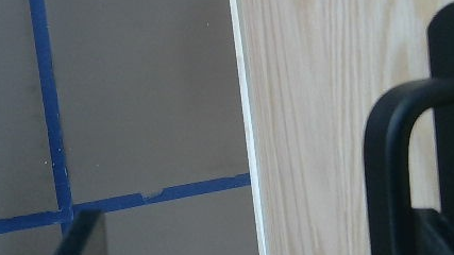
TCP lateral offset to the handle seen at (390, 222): 4 centimetres to the right.
